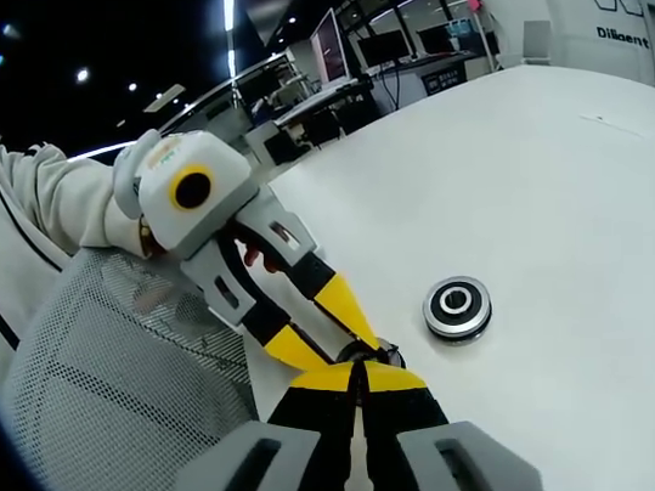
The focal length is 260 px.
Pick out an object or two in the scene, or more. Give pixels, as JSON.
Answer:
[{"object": "black ring", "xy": [377, 355]}]

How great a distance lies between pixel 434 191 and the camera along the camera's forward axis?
0.844 feet

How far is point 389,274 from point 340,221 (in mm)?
113

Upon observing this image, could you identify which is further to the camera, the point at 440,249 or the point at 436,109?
the point at 436,109

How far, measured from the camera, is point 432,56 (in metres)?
1.827

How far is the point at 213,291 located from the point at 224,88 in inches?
231.41

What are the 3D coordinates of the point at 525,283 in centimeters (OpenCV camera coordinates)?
(13.0, 2.6, 13.3)

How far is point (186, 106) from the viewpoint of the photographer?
4.409 meters

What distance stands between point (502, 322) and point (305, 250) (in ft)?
0.424

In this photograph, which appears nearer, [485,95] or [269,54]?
[485,95]

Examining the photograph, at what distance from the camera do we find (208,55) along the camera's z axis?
3.313 m

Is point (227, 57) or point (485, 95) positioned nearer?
point (485, 95)

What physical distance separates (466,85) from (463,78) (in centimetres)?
163.4

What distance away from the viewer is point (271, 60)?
4279 mm

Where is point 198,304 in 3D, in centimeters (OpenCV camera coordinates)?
(-16.1, 7.3, 28.7)

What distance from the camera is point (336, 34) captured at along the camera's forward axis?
0.563m

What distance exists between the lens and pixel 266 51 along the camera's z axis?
406.4 centimetres

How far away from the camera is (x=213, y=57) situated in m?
3.471
